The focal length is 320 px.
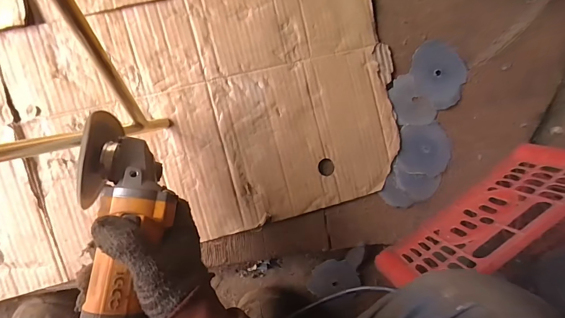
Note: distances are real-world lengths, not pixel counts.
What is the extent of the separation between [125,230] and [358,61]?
37.3cm

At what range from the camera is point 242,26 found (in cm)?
43.4

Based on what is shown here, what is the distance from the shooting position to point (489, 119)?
489 mm

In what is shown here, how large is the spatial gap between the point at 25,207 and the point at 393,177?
0.51 meters

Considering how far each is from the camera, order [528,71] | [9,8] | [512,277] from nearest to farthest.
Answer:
[9,8]
[528,71]
[512,277]

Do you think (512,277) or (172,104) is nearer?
(172,104)

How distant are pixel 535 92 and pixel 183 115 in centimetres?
52.0

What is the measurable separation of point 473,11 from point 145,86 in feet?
1.64

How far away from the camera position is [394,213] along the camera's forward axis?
485 mm

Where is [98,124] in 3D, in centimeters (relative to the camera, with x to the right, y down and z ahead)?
(-18.1, -3.4, 31.3)

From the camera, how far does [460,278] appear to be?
0.908 ft

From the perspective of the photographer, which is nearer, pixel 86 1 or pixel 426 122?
pixel 86 1

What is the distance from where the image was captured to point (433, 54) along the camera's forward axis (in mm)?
472

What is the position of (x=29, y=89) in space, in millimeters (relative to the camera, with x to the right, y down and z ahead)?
(-322, -88, 403)

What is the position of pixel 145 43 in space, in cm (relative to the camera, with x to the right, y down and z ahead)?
(-18.2, -15.3, 42.0)

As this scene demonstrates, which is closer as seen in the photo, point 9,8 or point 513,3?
point 9,8

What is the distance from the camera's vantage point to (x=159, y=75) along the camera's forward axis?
427mm

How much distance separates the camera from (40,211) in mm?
414

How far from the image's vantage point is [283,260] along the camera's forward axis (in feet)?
1.69

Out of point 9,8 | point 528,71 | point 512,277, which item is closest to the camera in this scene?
point 9,8

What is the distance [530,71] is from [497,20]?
0.303 ft

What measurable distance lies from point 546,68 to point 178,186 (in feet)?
1.84

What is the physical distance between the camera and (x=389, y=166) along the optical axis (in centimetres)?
47.8
